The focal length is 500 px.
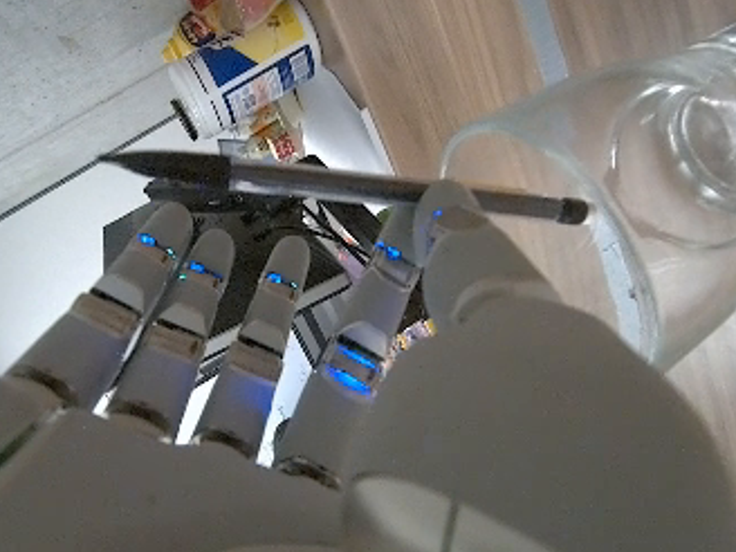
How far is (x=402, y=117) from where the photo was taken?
447 mm

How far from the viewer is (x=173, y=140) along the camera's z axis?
2.099m

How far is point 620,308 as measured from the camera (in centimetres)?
30.6

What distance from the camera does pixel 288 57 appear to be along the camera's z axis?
74.7cm

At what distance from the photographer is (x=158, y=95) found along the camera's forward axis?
1.561 meters

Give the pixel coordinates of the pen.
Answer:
(339, 187)

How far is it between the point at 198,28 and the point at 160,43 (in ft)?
0.765

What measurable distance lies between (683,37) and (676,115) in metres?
0.052

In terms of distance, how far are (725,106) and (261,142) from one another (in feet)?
3.938

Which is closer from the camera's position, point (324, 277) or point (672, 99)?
point (672, 99)

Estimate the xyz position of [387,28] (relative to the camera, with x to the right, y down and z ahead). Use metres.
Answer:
(0.011, -0.171, 0.400)

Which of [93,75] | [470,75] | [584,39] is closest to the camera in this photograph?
[584,39]

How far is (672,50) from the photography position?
8.57 inches

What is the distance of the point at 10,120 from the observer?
100.1 cm

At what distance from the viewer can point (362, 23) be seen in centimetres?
42.9

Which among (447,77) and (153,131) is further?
(153,131)

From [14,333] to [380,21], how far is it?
223.0 cm

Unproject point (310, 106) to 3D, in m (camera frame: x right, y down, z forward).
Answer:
(-0.115, -0.291, 0.962)
